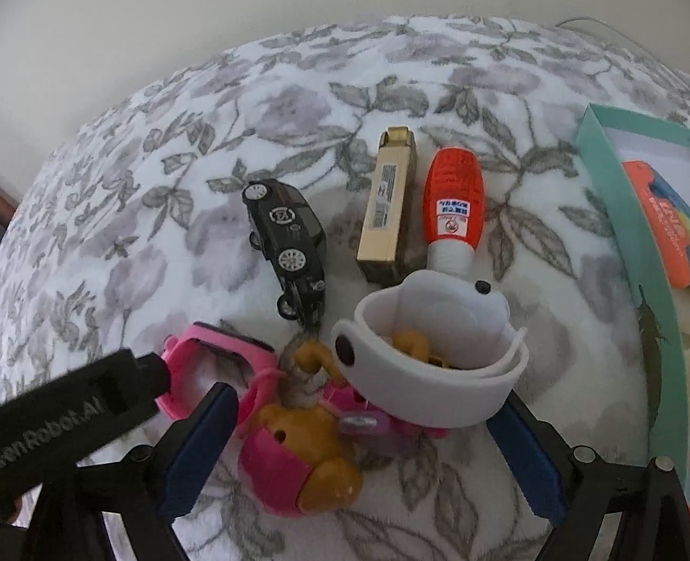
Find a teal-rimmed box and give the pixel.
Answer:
(657, 323)

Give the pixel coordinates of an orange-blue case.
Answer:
[673,224]

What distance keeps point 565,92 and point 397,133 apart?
0.148 meters

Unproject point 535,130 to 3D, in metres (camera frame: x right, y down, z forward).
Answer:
(0.113, -0.092, 0.155)

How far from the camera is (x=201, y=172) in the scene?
0.205m

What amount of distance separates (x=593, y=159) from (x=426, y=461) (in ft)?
0.558

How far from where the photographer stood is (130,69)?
14.15 inches

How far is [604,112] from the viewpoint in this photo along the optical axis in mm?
119

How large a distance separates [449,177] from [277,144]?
0.119 m

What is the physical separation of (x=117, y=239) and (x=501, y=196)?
259 mm

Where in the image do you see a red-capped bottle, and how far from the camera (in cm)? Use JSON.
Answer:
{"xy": [453, 203], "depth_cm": 12.4}

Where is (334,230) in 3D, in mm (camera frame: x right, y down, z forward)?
(-5, -24, 155)

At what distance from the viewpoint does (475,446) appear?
101mm

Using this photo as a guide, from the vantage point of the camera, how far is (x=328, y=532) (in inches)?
3.86

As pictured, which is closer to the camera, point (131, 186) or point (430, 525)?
point (430, 525)

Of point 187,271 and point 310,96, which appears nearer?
point 187,271

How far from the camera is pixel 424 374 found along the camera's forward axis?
0.250ft

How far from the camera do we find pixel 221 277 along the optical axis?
0.160 m

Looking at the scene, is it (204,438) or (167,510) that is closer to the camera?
(167,510)

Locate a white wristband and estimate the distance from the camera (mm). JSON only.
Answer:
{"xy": [432, 344], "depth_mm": 105}

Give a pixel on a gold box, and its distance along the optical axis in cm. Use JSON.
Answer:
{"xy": [387, 208], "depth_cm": 13.0}

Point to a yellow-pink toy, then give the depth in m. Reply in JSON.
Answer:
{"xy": [301, 460], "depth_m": 0.082}

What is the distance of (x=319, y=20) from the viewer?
29.5cm
